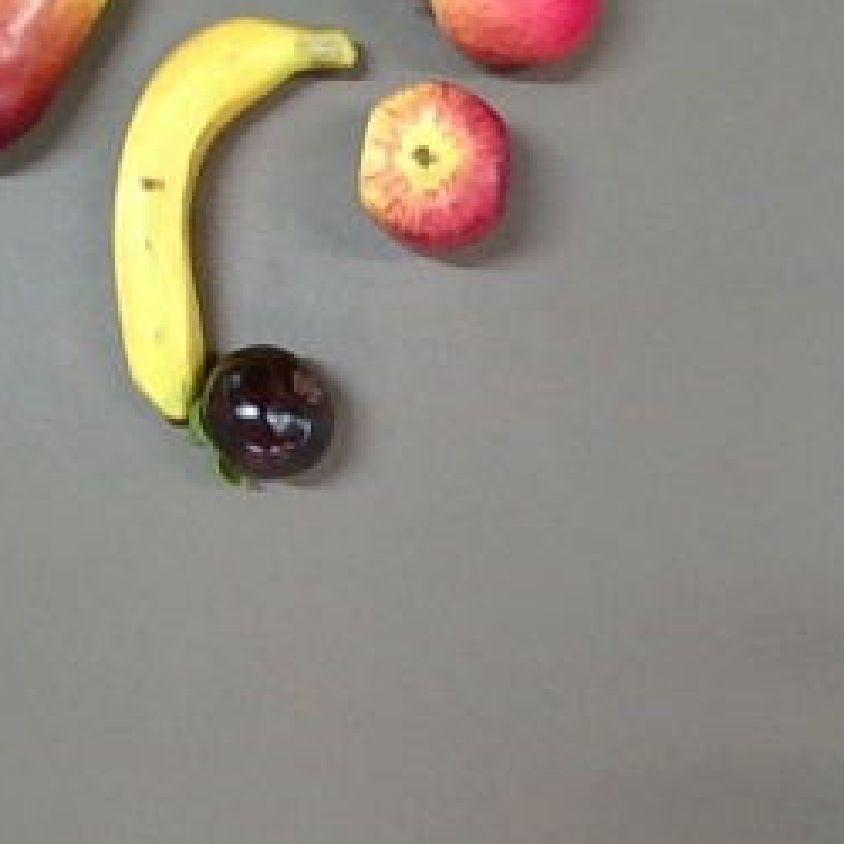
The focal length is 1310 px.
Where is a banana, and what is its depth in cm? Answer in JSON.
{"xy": [227, 65], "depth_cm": 57.8}
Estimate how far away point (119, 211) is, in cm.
58.3
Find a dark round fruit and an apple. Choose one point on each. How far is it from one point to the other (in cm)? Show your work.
Dark round fruit: at (265, 400), depth ≈ 57.8 cm
Apple: at (437, 140), depth ≈ 55.0 cm
Difference in the image plane ≈ 13.1 cm
Depth difference = 57.8 - 55.0 = 2.8 cm
Total distance = √(difference in the image plane² + depth difference²) = √(13.1² + 2.8²) = 13.4 cm
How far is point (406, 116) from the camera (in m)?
0.551
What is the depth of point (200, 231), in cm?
62.0
